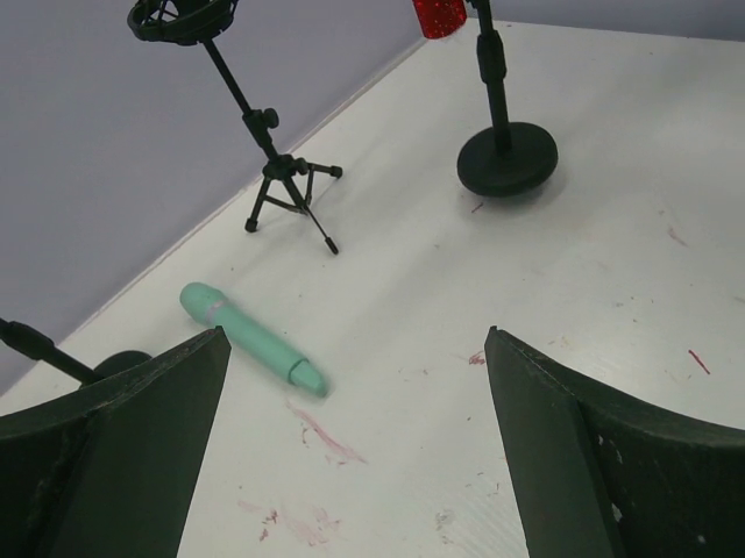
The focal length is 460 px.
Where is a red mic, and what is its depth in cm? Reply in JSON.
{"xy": [446, 23], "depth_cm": 37.7}
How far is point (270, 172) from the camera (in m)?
0.560
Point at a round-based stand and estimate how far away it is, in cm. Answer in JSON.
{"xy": [492, 174], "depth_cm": 50.6}
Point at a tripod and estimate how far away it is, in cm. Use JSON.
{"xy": [283, 167], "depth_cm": 55.4}
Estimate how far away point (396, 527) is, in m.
0.361
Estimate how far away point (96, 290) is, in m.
0.643
